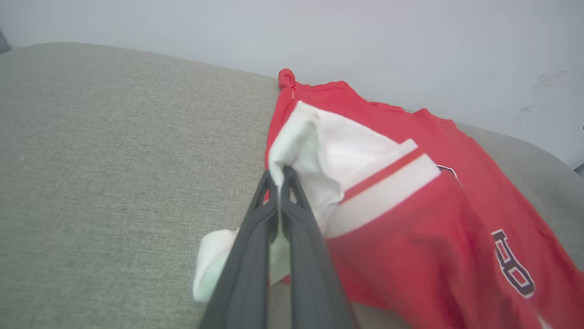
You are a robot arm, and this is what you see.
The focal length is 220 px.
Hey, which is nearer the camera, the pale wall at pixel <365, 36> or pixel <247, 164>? pixel <247, 164>
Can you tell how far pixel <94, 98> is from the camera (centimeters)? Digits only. 23.3
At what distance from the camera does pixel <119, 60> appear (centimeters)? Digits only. 31.4
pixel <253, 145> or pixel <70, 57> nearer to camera pixel <253, 145>
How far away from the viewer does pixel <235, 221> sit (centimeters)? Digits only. 17.0
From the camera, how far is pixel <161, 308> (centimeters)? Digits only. 12.5
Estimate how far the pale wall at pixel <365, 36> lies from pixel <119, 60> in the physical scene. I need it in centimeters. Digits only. 47.4
